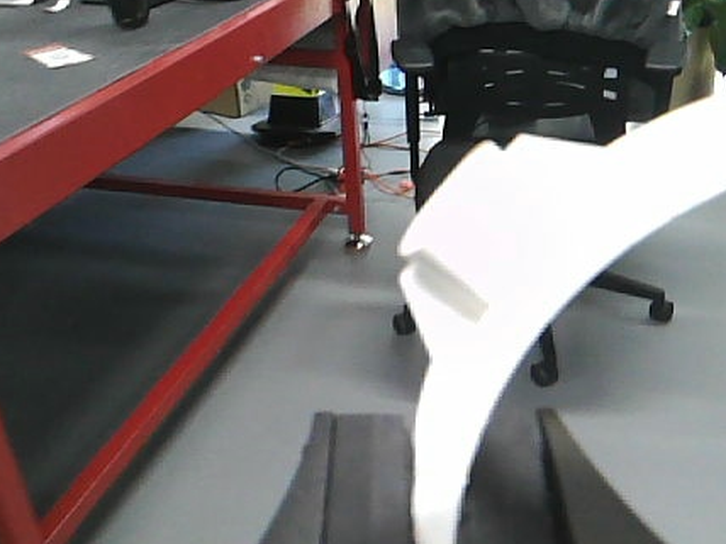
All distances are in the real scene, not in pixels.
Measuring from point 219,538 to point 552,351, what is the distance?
0.733 meters

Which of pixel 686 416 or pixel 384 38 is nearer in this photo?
pixel 686 416

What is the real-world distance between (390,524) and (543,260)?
34 mm

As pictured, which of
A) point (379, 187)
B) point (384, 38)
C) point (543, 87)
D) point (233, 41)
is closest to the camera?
point (233, 41)

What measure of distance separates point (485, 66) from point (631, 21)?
32.5cm

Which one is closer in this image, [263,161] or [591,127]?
[591,127]

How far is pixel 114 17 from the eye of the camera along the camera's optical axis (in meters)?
1.506

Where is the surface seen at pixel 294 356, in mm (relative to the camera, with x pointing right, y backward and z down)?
(-149, -1896, 189)

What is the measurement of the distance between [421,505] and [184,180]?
273.5 cm

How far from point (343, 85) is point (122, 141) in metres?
0.891

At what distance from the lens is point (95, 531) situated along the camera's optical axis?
1.526 m

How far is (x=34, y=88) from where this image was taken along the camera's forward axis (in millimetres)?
1248

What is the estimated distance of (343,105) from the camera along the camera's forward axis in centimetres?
207.4

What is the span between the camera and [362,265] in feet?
7.248

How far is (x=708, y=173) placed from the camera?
0.287 ft

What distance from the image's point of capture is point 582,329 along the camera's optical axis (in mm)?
1898

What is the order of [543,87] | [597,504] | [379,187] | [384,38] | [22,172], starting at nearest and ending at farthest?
[597,504] → [22,172] → [543,87] → [384,38] → [379,187]

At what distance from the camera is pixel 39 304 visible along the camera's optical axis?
7.189 ft

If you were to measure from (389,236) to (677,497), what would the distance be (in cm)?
110.9

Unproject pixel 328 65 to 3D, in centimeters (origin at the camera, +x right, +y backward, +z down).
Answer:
(-8.2, -205.1, -50.5)

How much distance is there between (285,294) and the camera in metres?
2.117

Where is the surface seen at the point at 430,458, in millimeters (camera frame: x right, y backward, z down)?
(8, -96, 21)

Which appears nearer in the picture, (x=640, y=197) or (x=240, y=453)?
(x=640, y=197)
